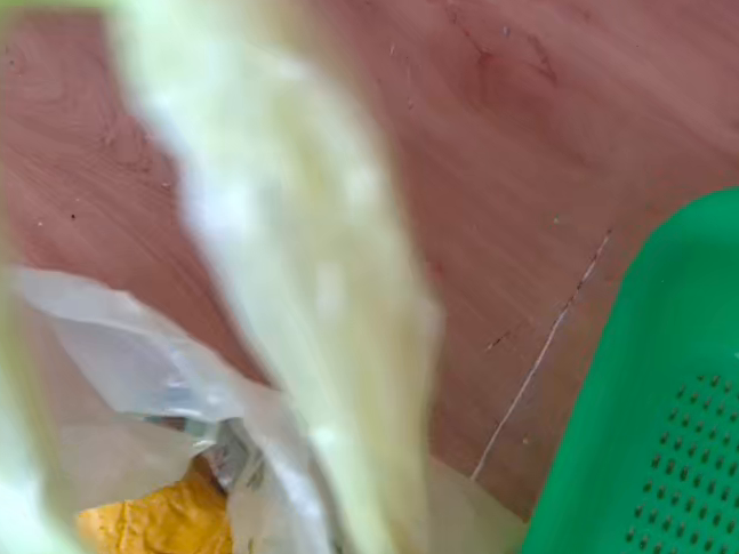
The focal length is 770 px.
Q: Could you estimate how much farther the spot at x=616, y=103 is from the camera than the spot at x=627, y=454?
A: around 6.9 cm
Q: Could you estimate how much farther the spot at x=444, y=79 is from the camera than the spot at x=733, y=271?
A: around 12.0 cm
Q: How far is the spot at x=688, y=454 from me, looking through this camera?
A: around 35.8 cm
Q: Determine the distance from the spot at x=733, y=271 to the spot at x=616, y=103.
A: around 13.7 cm
Q: Please report the distance between the lens and the spot at x=669, y=342.
A: around 35.6 cm
